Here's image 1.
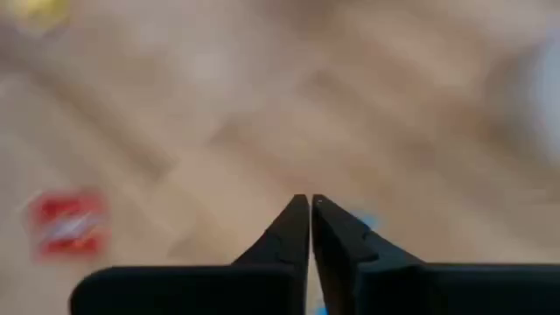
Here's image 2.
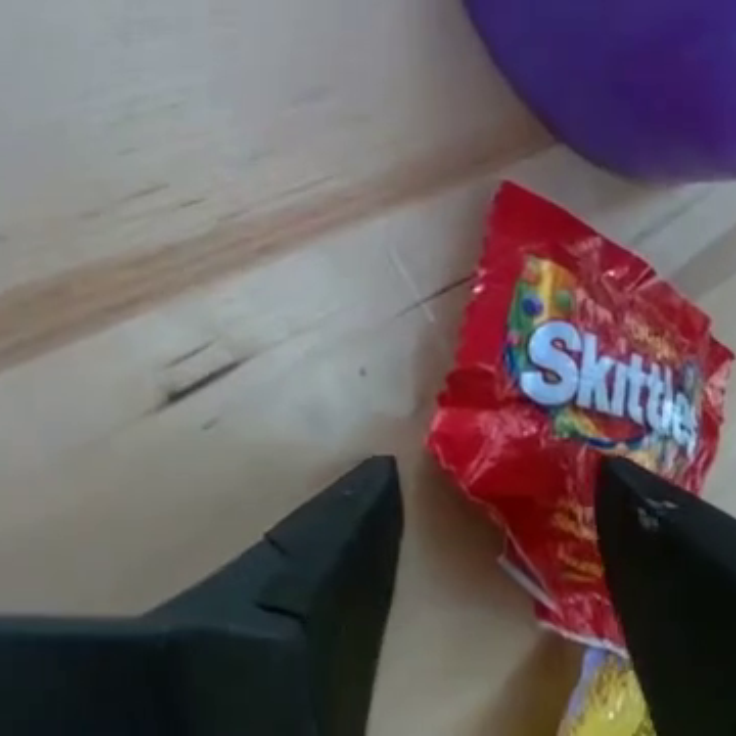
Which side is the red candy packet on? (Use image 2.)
right

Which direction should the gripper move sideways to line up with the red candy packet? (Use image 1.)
left

